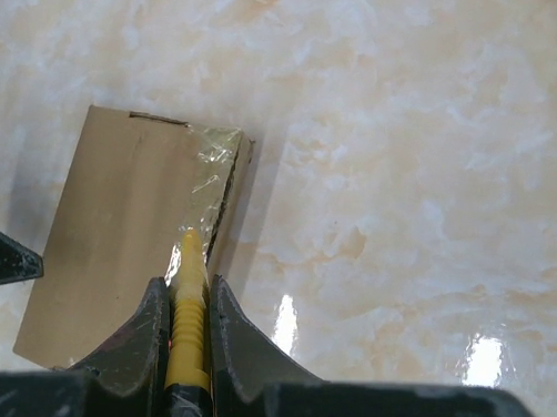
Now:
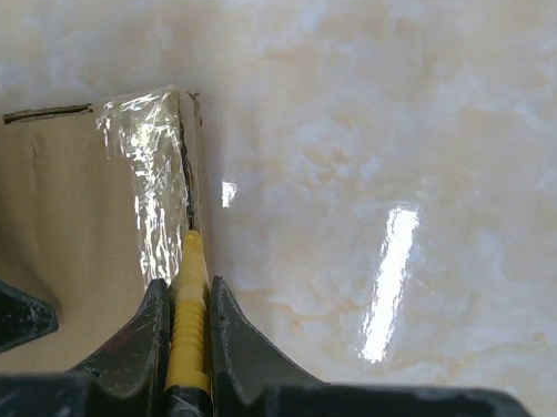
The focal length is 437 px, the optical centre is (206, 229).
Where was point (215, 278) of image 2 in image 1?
on the gripper
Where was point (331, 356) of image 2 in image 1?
[305, 298]
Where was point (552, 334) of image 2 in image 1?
[490, 286]
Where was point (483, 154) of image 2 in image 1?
[423, 142]
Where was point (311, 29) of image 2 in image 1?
[300, 63]
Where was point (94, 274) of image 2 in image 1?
[132, 206]
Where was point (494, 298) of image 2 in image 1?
[439, 254]
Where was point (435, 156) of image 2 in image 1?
[387, 144]
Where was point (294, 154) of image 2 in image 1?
[284, 143]
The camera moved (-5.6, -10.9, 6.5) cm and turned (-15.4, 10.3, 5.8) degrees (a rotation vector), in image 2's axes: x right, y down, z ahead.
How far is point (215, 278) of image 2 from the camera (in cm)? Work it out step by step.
Same point in image 1: it moves with the camera, so can't triangulate
Depth ~ 14.4 cm
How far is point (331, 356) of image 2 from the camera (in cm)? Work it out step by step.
Same point in image 1: (305, 298)
Lens distortion: small
Without the rotation = (305, 298) rotated by (15.4, -10.3, -5.8) degrees = (225, 173)
Parallax in y = 173 - 356 = -183 px
Pixels from centre = 173 - 229 = -56 px
Depth = (focal length * move down - pixels from centre * move ahead) / parallax = (437 * (-10.9) - (-56) * 6.5) / (-183) = (-4763.3 - (-364)) / (-183) = -4399.3 / (-183) = 24.0 cm
